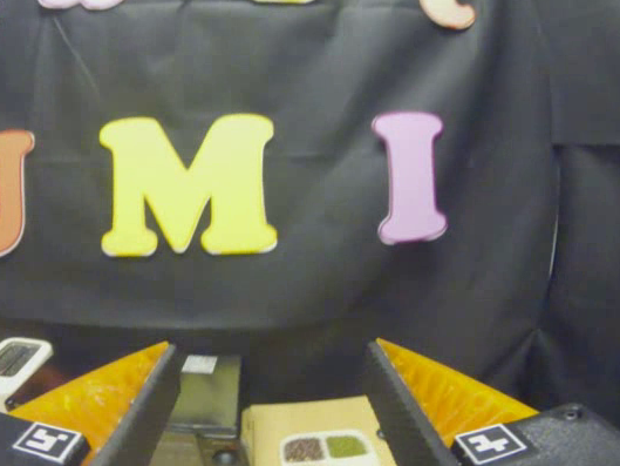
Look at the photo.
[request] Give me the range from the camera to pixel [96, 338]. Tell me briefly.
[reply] The camera is 26.4 inches from pixel [96, 338].
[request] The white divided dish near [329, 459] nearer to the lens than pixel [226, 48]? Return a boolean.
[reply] true
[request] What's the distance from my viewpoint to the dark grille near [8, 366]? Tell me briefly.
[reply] Depth: 18.7 inches.
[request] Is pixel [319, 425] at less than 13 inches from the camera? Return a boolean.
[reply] false
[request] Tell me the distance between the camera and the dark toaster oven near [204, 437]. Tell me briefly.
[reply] Around 14.8 inches.
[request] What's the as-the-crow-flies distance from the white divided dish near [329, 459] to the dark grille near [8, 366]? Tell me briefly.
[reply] About 23.3 inches apart.
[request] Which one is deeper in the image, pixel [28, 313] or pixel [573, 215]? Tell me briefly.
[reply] Pixel [573, 215] is further away.
